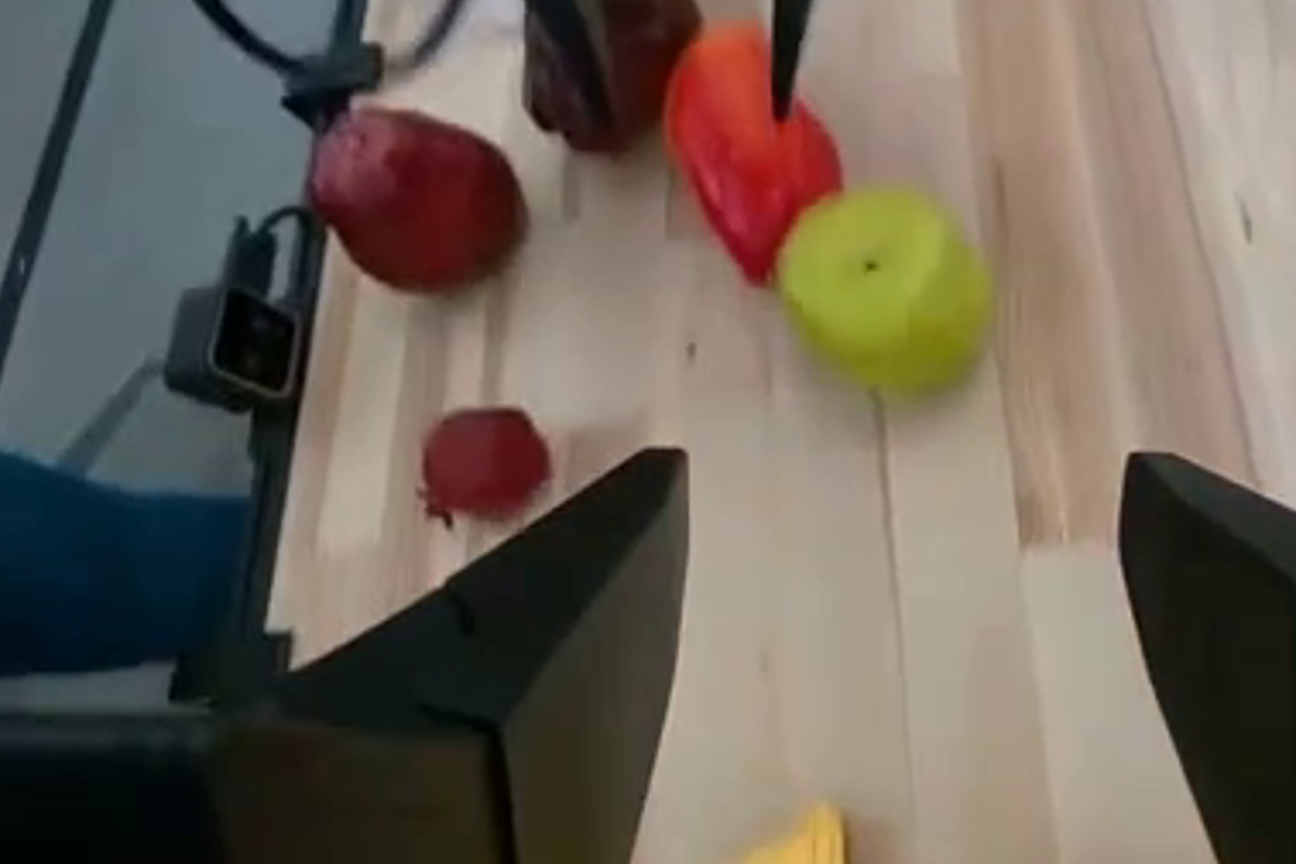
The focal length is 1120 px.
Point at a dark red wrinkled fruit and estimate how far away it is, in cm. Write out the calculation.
Position in the image: (481, 461)
Endpoints: (423, 464), (550, 464)
Span in the image = 550 - 423 = 127 px
Actual span ≈ 4.7 cm
Depth = focal length * actual span / span in the image = 1120 * 4.7 / 127 = 41.4 cm
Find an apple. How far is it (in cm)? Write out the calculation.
Position in the image: (879, 265)
Endpoints: (780, 291), (989, 291)
Span in the image = 989 - 780 = 209 px
Actual span ≈ 7.0 cm
Depth = focal length * actual span / span in the image = 1120 * 7.0 / 209 = 37.5 cm
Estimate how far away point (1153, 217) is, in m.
0.407
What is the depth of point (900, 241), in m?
0.366
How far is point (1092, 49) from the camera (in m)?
0.444
